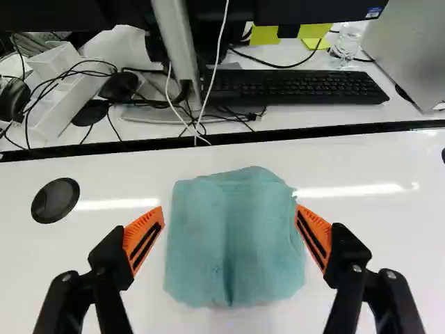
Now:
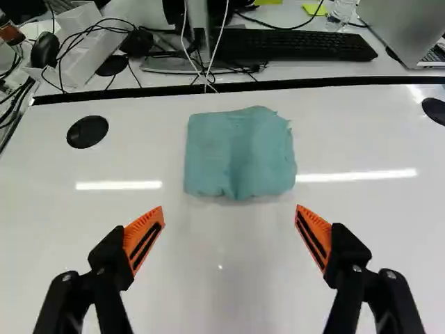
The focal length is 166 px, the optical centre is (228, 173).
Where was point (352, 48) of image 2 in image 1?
[359, 91]
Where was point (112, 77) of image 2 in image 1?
[89, 128]
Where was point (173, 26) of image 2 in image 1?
[161, 67]
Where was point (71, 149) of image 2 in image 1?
[35, 224]
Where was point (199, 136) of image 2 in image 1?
[185, 213]
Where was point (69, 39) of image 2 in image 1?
[41, 86]
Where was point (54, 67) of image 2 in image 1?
[20, 122]
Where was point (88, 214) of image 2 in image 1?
hidden
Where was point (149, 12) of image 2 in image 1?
[133, 53]
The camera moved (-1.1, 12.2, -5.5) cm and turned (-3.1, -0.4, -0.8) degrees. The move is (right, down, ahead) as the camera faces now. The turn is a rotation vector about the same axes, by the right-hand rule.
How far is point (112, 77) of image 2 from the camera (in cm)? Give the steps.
Same point in image 1: (89, 128)
Lens distortion: small
Without the rotation = (89, 128) rotated by (3.1, 0.4, 0.8) degrees = (89, 117)
Parallax in y = 117 - 77 = 40 px
Pixels from centre = 117 - 173 = -56 px
Depth = (focal length · move down - pixels from centre · move ahead) / parallax = (166 · 12.2 - (-56) · (-5.5)) / 40 = (2025.2 - 308) / 40 = 1717.2 / 40 = 42.9 cm
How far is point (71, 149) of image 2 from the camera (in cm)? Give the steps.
Same point in image 1: (35, 224)
Lens distortion: too large to triangulate
Depth ≈ 34.3 cm
